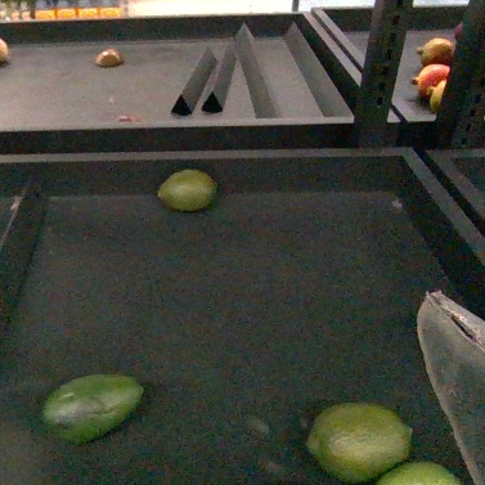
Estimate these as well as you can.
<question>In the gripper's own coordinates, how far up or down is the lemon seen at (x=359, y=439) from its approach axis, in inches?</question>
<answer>The up/down offset of the lemon seen at (x=359, y=439) from the tool axis, in the tool frame, is 13.0 in down.</answer>
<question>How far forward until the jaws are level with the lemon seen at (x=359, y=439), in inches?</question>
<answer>Approx. 7.8 in.</answer>
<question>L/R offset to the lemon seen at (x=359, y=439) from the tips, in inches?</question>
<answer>Roughly 6.2 in right for the lemon seen at (x=359, y=439).</answer>
